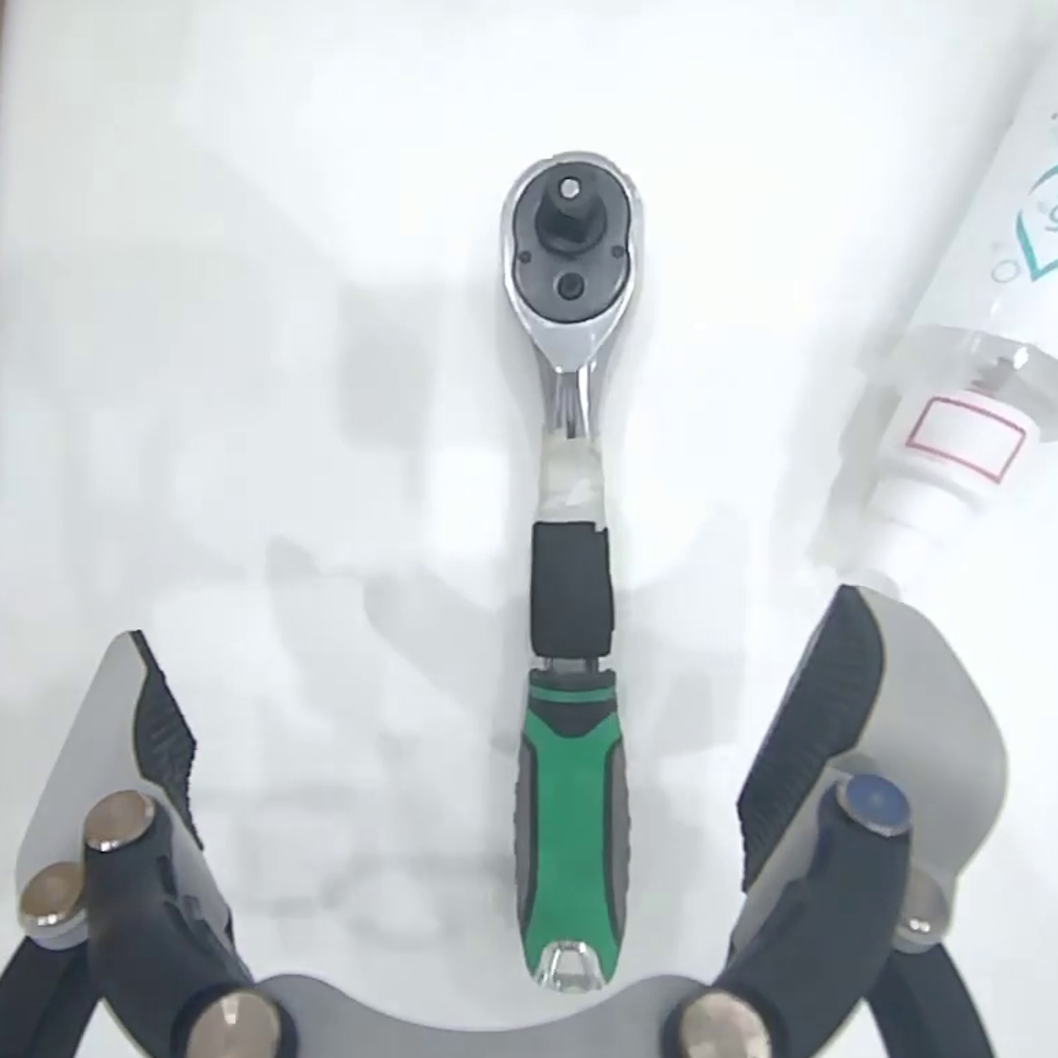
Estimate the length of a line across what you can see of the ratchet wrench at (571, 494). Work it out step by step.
True size ≈ 18.7 cm
Edge pixels: (571, 153), (571, 991)
Size in pixels = 991 − 153 = 838 px
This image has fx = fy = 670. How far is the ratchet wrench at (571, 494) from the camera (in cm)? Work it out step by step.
Depth = focal length × true size / size in pixels = 670 × 18.7 / 838 = 15.0 cm
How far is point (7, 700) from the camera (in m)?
0.204
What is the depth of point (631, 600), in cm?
17.8
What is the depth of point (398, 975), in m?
0.201
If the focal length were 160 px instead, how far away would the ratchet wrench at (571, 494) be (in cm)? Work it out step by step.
Depth = focal length × true size / size in pixels = 160 × 18.7 / 838 = 3.6 cm
